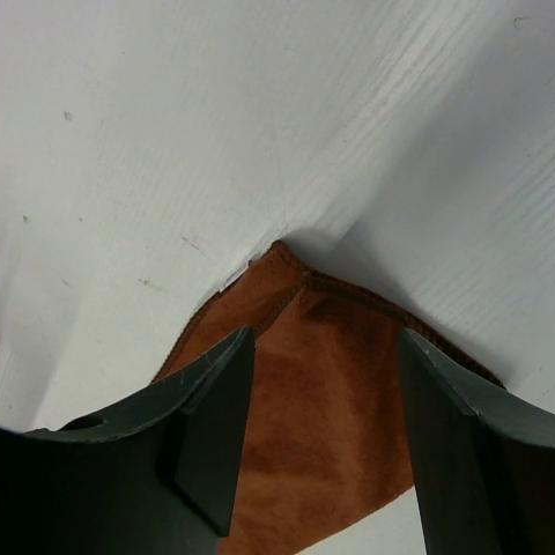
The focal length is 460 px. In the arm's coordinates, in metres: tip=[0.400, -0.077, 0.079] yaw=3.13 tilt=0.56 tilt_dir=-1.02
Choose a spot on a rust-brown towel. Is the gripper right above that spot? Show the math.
Rust-brown towel: at (325, 457)
Going straight down, the gripper lands at: (373, 266)
Offset right in the image ~ -0.024 m
Offset up in the image ~ -0.122 m
Image right, in the arm's axes = (cos(yaw), sin(yaw)) = (cos(3.13), sin(3.13)) = (-1.000, 0.012)
Image up, in the arm's axes = (-sin(yaw), cos(yaw)) = (-0.012, -1.000)
Move = offset right * image right + offset up * image up = -0.024 * (-1.000, 0.012) + (-0.122) * (-0.012, -1.000) = (0.025, 0.122) m
New position = tip + move = (0.400, -0.077) + (0.025, 0.122) = (0.425, 0.045) m
Distance to move = sqrt(0.025**2 + 0.122**2) = 0.125 m
Lined up (within 0.02 m)? 0.125 >= 0.02, so no
